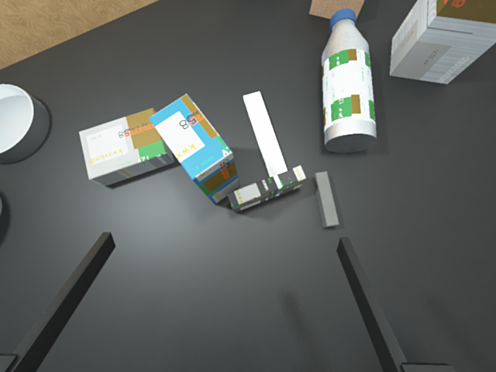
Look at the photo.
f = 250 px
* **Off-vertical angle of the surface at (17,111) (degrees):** 90
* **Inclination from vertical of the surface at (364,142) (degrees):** 0
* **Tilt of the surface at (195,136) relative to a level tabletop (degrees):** 0
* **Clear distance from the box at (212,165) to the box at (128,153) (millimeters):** 12
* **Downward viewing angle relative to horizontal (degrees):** 76
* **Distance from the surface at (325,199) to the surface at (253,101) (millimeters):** 145
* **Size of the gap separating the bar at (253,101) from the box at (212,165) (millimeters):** 35
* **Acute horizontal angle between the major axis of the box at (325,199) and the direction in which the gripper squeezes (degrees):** 81
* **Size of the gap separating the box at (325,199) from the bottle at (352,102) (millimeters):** 28
